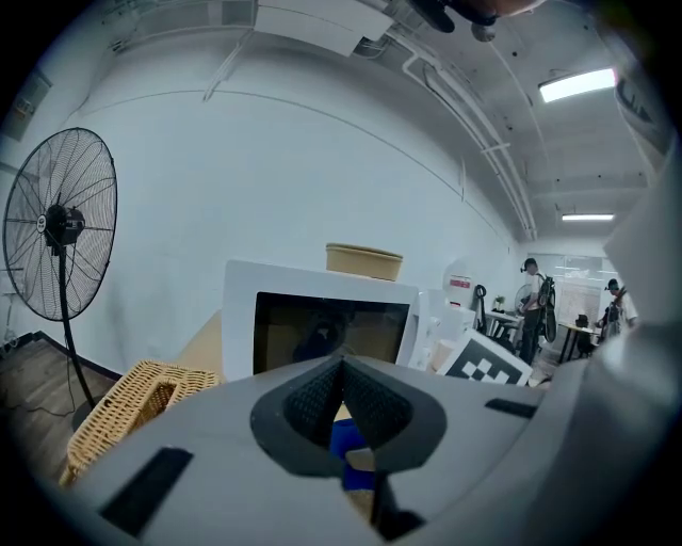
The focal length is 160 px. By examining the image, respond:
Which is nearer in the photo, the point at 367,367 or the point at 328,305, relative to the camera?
the point at 367,367

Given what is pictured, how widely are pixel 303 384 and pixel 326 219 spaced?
103.9 cm

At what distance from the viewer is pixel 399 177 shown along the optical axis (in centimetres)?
124.6

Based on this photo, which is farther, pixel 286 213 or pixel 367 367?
pixel 286 213

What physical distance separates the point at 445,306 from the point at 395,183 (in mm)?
1289

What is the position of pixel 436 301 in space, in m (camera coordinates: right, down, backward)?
(0.219, 0.062, -0.336)

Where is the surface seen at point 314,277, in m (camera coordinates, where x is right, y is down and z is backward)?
(-0.035, 0.005, -0.218)

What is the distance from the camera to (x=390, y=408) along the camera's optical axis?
6.0 centimetres

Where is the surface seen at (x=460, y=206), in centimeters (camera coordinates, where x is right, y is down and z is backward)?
(149.9, -85.2, -165.3)

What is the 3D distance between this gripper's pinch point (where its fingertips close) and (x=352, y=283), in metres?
0.137

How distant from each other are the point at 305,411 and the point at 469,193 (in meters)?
2.741

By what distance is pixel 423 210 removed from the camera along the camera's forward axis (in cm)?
137.3

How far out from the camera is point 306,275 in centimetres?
21.3

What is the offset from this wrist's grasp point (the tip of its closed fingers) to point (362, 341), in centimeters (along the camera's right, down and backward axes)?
(3.0, 6.3, -15.5)

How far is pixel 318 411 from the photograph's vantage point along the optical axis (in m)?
0.074

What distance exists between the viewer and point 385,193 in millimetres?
1192

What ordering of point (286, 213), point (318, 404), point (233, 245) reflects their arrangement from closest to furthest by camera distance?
1. point (318, 404)
2. point (233, 245)
3. point (286, 213)

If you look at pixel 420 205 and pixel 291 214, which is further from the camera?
pixel 420 205

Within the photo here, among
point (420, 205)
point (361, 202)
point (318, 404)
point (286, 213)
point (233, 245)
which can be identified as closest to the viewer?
point (318, 404)

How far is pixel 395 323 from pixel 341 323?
0.114m

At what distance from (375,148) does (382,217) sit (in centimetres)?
62.0

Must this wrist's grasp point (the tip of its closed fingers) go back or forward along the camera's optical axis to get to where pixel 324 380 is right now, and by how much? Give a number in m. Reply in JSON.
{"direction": "back", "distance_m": 0.026}

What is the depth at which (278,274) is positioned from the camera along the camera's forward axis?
20.0 cm

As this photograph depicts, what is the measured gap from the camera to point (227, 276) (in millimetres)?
176

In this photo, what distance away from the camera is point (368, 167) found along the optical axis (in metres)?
1.124

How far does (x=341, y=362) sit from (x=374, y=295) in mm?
172

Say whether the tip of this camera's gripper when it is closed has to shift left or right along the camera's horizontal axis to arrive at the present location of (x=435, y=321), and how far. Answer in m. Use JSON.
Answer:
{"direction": "right", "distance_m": 0.206}
